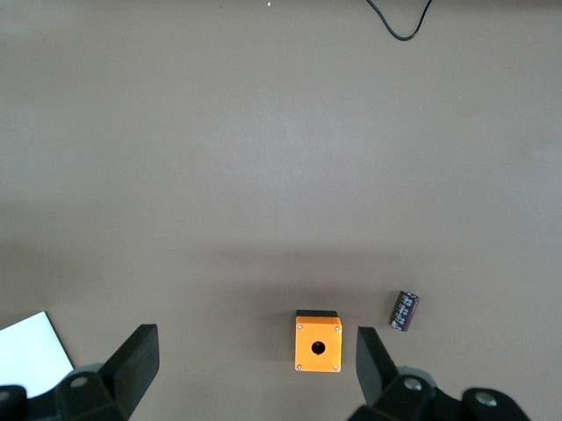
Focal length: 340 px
Q: What distance separates the orange cube at column 318, row 344 from the camera?
A: ~55.0 centimeters
Q: Give me the depth of the spot at column 516, row 84.
A: ~55.2 centimeters
Q: Based on this photo, what's the distance between the orange cube at column 318, row 344 and the spot at column 77, row 17?
A: ~67.9 centimeters
Q: How far is the spot at column 194, row 143 from where the picture was taken?
A: ~58.0 centimeters
